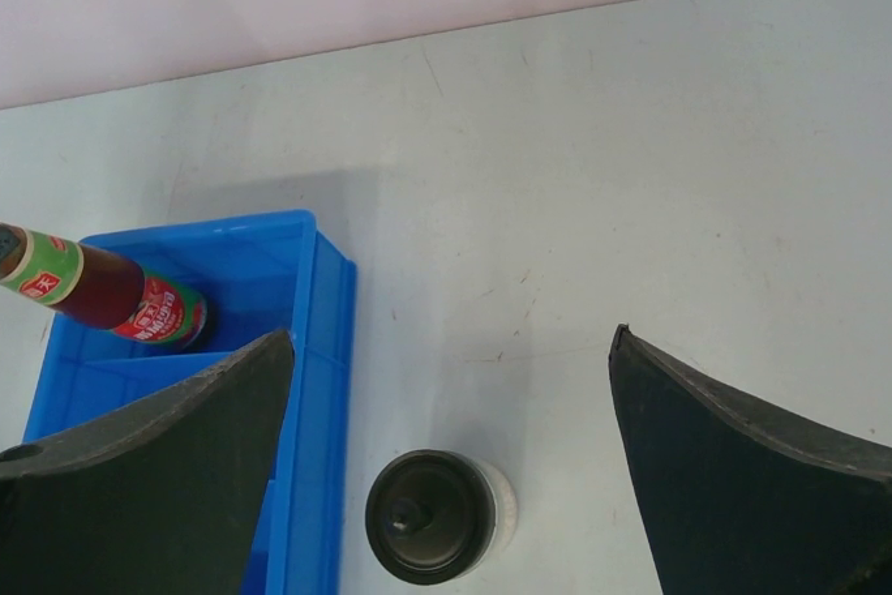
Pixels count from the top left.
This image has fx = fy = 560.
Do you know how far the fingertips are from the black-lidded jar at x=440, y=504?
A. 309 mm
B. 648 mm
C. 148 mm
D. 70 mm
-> C
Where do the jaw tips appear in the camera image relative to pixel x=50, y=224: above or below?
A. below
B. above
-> A
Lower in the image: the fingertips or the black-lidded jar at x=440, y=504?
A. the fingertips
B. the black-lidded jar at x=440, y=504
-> B
